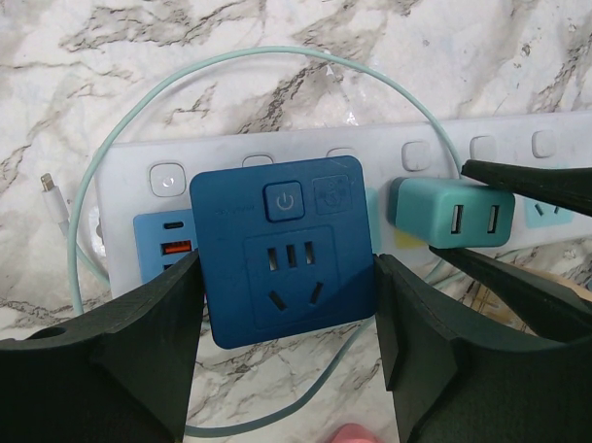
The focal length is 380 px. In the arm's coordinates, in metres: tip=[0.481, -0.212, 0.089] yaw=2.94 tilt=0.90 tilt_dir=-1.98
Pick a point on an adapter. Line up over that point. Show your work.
Adapter: at (281, 249)
Spot straight below the gripper: (294, 262)
Error right in the image ≈ -0.009 m
Error up in the image ≈ 0.007 m
Image right, in the arm's axes = (cos(yaw), sin(yaw)) = (cos(2.94), sin(2.94)) = (-0.980, 0.200)
Image up, in the arm's axes = (-sin(yaw), cos(yaw)) = (-0.200, -0.980)
Move = error right × image right + error up × image up = -0.009 × (-0.980, 0.200) + 0.007 × (-0.200, -0.980) = (0.007, -0.009) m
Goal = tip + move = (0.481, -0.212) + (0.007, -0.009) = (0.488, -0.221) m
Length of the move = √(0.007² + (-0.009)²) = 0.011 m
Lined up already (within 0.02 m)? 0.011 < 0.02, so yes
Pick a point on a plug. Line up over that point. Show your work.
Plug: at (449, 213)
Spot straight below the gripper: (294, 262)
Error right in the image ≈ 0.063 m
Error up in the image ≈ 0.020 m
Image right, in the arm's axes = (cos(yaw), sin(yaw)) = (cos(2.94), sin(2.94)) = (-0.980, 0.200)
Image up, in the arm's axes = (-sin(yaw), cos(yaw)) = (-0.200, -0.980)
Move = error right × image right + error up × image up = 0.063 × (-0.980, 0.200) + 0.020 × (-0.200, -0.980) = (-0.066, -0.007) m
Goal = tip + move = (0.481, -0.212) + (-0.066, -0.007) = (0.415, -0.219) m
Length of the move = √((-0.066)² + (-0.007)²) = 0.066 m
Lined up already (within 0.02 m)? 0.066 ≥ 0.02, so no
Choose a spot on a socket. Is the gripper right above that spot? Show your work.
Socket: at (590, 132)
Spot straight below the gripper: (294, 262)
Error right in the image ≈ 0.190 m
Error up in the image ≈ 0.068 m
Image right, in the arm's axes = (cos(yaw), sin(yaw)) = (cos(2.94), sin(2.94)) = (-0.980, 0.200)
Image up, in the arm's axes = (-sin(yaw), cos(yaw)) = (-0.200, -0.980)
Move = error right × image right + error up × image up = 0.190 × (-0.980, 0.200) + 0.068 × (-0.200, -0.980) = (-0.200, -0.029) m
Goal = tip + move = (0.481, -0.212) + (-0.200, -0.029) = (0.281, -0.241) m
Length of the move = √((-0.200)² + (-0.029)²) = 0.202 m
Lined up (within 0.02 m)? 0.202 ≥ 0.02, so no
